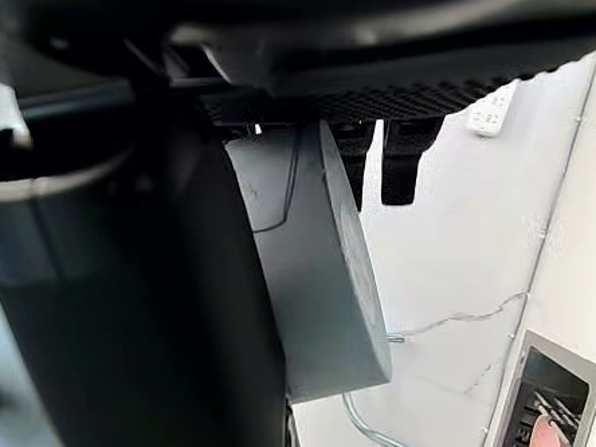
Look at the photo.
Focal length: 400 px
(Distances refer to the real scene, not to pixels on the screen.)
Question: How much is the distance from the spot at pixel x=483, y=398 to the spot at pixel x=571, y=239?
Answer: roughly 0.376 metres

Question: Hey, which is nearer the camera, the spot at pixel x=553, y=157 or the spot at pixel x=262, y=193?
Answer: the spot at pixel x=262, y=193

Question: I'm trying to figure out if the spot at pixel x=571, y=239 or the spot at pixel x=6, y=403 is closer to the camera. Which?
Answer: the spot at pixel x=6, y=403

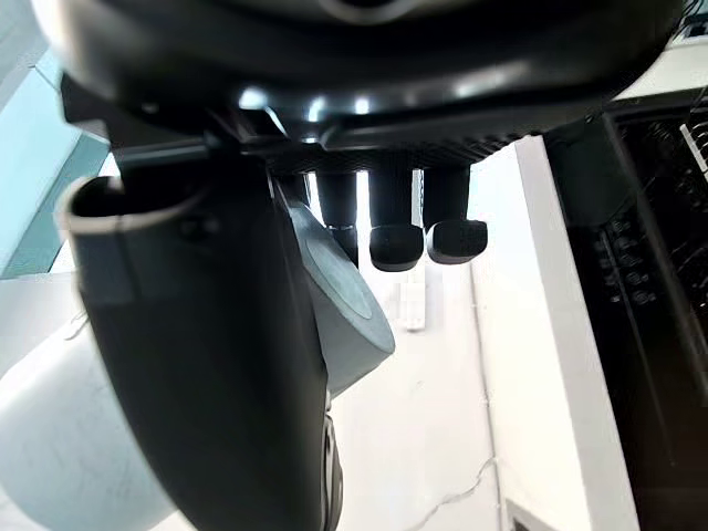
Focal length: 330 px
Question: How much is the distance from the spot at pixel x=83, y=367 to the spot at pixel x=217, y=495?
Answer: roughly 0.050 metres

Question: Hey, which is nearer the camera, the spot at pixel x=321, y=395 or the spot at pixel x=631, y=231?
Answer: the spot at pixel x=321, y=395

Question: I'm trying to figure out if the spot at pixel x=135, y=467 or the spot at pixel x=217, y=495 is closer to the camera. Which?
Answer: the spot at pixel x=217, y=495

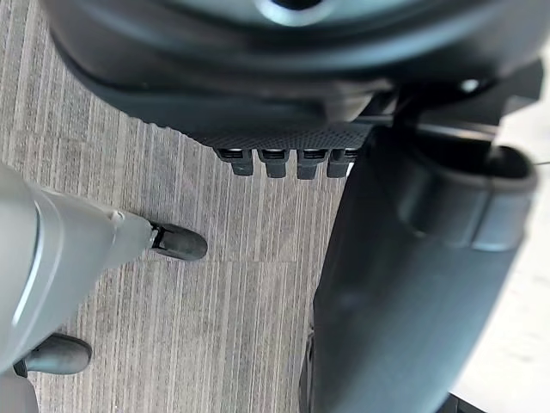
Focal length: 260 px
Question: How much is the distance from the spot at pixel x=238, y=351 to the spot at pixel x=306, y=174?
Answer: roughly 0.625 metres

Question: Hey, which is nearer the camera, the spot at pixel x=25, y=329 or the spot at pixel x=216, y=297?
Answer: the spot at pixel x=25, y=329

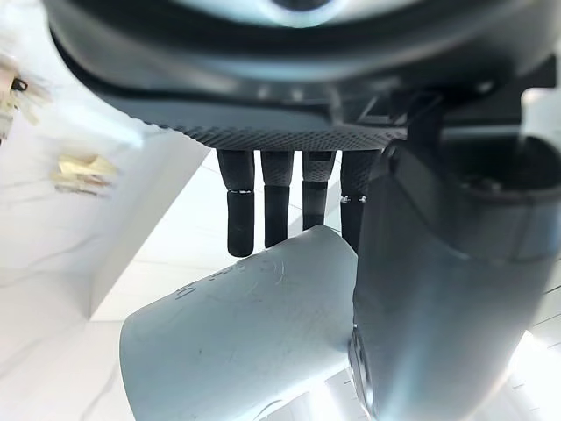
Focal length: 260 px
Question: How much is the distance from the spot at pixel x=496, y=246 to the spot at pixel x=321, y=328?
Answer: roughly 0.067 metres

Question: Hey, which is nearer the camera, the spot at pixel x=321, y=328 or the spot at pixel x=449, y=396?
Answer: the spot at pixel x=449, y=396

